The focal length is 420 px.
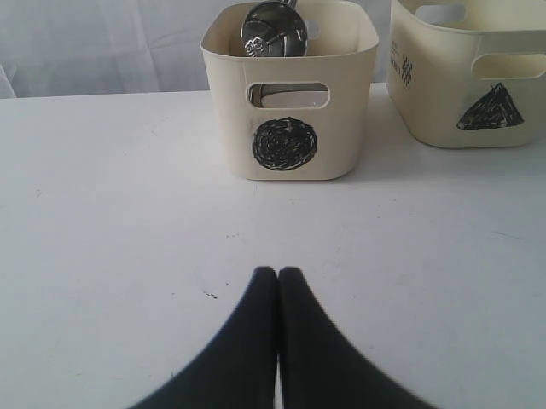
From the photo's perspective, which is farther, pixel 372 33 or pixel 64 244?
pixel 372 33

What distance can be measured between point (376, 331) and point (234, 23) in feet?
1.353

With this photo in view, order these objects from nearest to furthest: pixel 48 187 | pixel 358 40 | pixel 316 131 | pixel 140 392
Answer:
pixel 140 392 → pixel 316 131 → pixel 48 187 → pixel 358 40

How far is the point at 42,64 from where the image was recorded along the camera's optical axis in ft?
2.471

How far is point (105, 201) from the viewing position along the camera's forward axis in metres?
0.454

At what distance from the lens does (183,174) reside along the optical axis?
0.492 meters

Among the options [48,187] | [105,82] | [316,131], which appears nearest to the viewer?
[316,131]

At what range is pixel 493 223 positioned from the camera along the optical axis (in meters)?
0.399

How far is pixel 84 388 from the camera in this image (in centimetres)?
27.9

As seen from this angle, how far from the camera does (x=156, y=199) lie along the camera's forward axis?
0.453 meters

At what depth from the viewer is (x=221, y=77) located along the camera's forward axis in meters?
0.396

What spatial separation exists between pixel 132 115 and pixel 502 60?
0.492 m

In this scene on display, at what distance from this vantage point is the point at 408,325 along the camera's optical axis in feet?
1.009

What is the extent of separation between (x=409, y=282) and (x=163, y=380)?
20.0 centimetres

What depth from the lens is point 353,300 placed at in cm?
32.8

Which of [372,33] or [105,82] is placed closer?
[372,33]

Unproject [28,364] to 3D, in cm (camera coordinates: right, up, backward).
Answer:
(-17.0, -12.5, -29.6)

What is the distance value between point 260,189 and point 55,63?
521 mm

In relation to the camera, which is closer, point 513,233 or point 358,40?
point 513,233

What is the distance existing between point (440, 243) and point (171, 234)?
248 mm

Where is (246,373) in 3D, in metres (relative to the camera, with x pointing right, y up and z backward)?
(-0.004, -0.030, -0.068)

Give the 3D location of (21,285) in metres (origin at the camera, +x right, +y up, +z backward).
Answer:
(-0.211, -0.084, -0.358)

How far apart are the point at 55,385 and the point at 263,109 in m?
0.277
